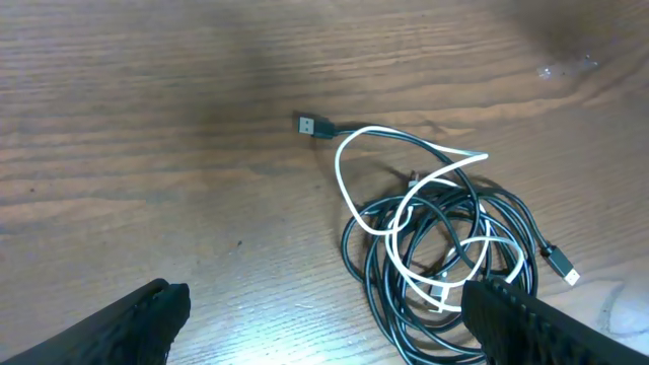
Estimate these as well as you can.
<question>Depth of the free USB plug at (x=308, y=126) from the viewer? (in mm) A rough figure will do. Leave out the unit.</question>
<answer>269</answer>
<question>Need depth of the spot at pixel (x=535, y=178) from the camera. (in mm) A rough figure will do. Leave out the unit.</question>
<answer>316</answer>
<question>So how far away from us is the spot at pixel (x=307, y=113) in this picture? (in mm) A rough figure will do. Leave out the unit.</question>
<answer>275</answer>
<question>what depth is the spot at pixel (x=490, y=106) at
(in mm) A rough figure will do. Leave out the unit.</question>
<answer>318</answer>
